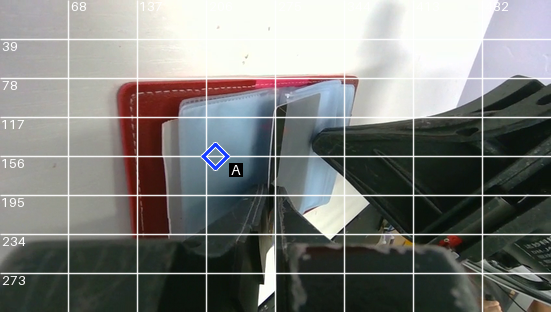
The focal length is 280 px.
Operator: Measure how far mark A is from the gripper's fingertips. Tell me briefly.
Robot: The gap is 1.6 inches.
